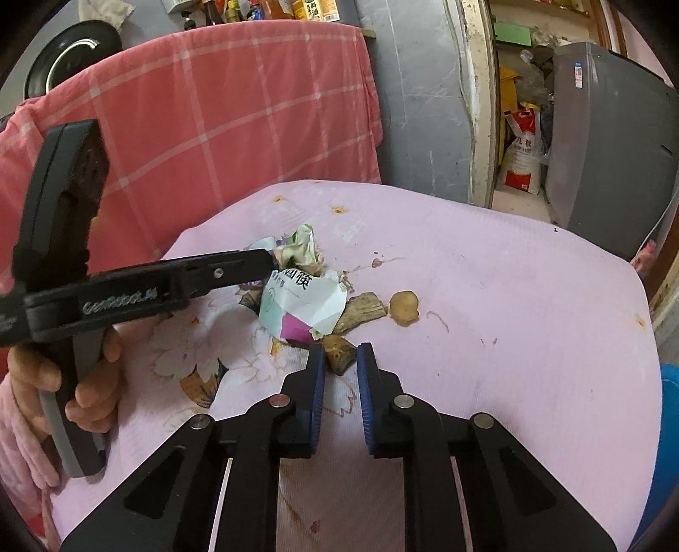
**Report x, y, z in metres for the brown peel scrap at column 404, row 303, relative to the camera, with axes x right, y down, z forward.**
(0.039, 0.012, 0.147)

